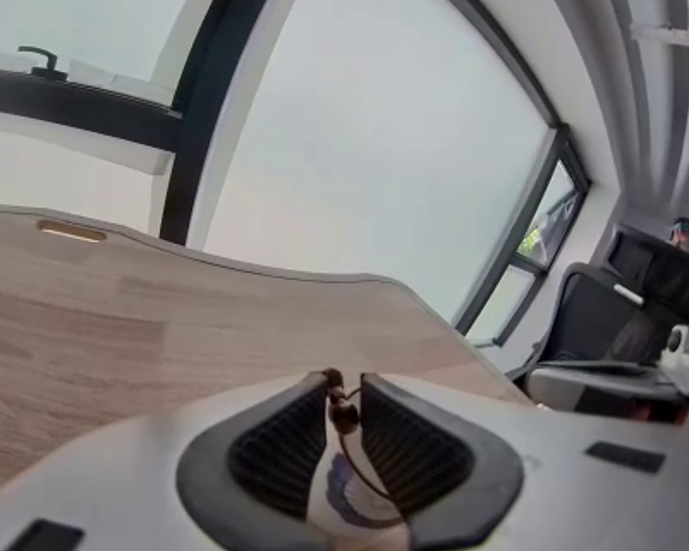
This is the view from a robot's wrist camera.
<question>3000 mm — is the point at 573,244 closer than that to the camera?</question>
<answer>Yes</answer>
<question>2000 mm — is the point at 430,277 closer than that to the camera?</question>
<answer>Yes</answer>
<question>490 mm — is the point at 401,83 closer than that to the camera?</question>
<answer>No</answer>
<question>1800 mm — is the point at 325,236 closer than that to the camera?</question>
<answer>Yes</answer>
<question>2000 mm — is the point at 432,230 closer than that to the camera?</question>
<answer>Yes</answer>
